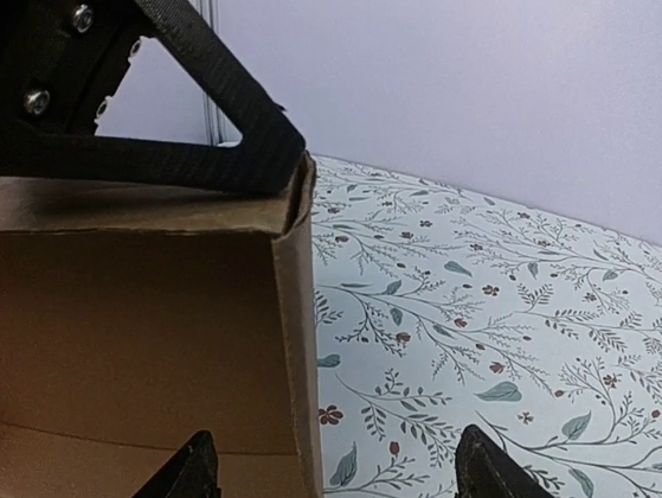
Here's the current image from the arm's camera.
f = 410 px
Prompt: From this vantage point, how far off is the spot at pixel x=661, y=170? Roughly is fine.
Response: Around 15 inches

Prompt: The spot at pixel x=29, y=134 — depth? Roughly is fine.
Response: Around 3 inches

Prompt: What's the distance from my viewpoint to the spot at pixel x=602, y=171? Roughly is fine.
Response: Around 18 inches

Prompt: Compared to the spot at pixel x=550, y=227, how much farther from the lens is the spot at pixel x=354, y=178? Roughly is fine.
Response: Around 6 inches

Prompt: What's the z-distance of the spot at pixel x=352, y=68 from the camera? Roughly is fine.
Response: Around 24 inches

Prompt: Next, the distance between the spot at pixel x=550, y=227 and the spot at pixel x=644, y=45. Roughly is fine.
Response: Around 11 inches

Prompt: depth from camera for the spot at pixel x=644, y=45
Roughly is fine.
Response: Around 14 inches

